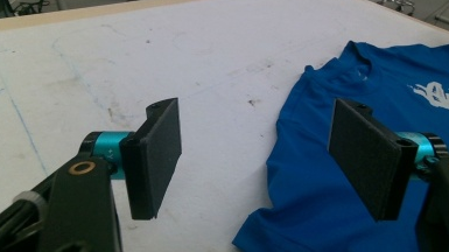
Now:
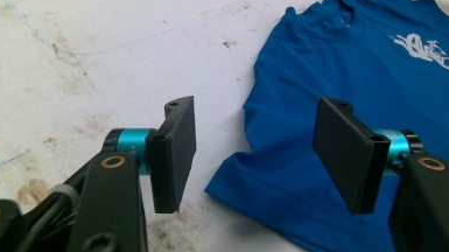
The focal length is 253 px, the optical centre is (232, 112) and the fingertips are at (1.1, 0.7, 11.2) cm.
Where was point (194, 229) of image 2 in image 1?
out of view
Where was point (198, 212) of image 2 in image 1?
out of view
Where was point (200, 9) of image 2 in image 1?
[228, 70]
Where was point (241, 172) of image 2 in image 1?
[265, 227]
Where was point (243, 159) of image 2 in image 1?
[266, 214]
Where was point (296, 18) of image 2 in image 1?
[315, 74]
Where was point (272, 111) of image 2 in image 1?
[293, 167]
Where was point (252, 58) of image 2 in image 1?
[274, 115]
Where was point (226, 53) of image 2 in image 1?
[251, 110]
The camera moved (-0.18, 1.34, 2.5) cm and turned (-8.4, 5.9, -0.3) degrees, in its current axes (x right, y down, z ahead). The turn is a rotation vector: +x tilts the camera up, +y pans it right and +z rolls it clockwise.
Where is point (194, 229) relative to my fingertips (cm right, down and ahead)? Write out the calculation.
Match in image 1: out of view, so can't triangulate
Estimated depth: about 11.8 cm
Right of the camera = (x - centre x) * depth / focal length = (194 - 232) * 11.8 / 253 = -1.8 cm
Down from the camera = (y - centre y) * depth / focal length = (229 - 112) * 11.8 / 253 = 5.5 cm
From the fingertips = (right, down, depth) - fingertips = (-1.8, 5.5, 11.8) - (1.1, 0.7, 11.2) = (-2.9, 4.8, 0.6) cm
Between the fingers? no
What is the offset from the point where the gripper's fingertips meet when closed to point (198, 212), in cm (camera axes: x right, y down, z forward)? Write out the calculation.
Match in image 1: out of view, so can't triangulate
Estimated depth: about 12.4 cm
Right of the camera = (x - centre x) * depth / focal length = (198 - 232) * 12.4 / 253 = -1.7 cm
Down from the camera = (y - centre y) * depth / focal length = (212 - 112) * 12.4 / 253 = 4.9 cm
From the fingertips = (right, down, depth) - fingertips = (-1.7, 4.9, 12.4) - (1.1, 0.7, 11.2) = (-2.8, 4.2, 1.2) cm
Between the fingers? no
